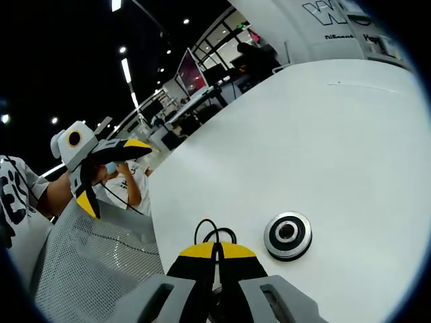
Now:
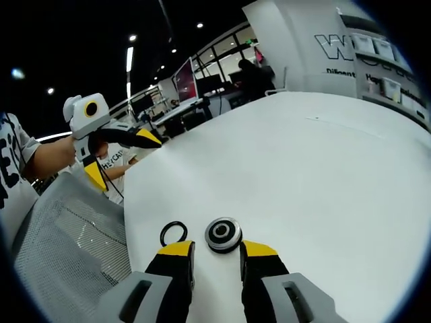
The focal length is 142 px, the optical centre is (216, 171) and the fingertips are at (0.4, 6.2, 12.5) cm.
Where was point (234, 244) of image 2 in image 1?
[305, 247]
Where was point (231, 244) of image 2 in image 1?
[303, 248]
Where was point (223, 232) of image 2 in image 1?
[289, 234]
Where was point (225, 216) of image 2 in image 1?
[282, 209]
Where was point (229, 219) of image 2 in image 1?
[292, 213]
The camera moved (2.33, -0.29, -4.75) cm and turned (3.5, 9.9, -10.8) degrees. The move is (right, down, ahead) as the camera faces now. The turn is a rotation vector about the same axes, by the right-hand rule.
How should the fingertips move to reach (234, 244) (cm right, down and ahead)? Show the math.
Same point in image 1: (305, 247)
Lens distortion: too large to triangulate
Depth: about 13.7 cm
Right of the camera: about 1.9 cm
Down from the camera: about 7.8 cm
Offset = (right, down, depth) - fingertips = (1.9, 7.8, 13.7) - (0.4, 6.2, 12.5) = (1.5, 1.6, 1.2) cm
Is that point where the fingertips would close? maybe
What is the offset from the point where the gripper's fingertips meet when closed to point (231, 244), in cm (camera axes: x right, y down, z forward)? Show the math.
Same point in image 1: (303, 248)
Lens distortion: too large to triangulate
Depth: about 13.6 cm
Right of the camera: about 1.6 cm
Down from the camera: about 7.8 cm
Offset = (right, down, depth) - fingertips = (1.6, 7.8, 13.6) - (0.4, 6.2, 12.5) = (1.2, 1.6, 1.1) cm
Is that point where the fingertips would close? maybe
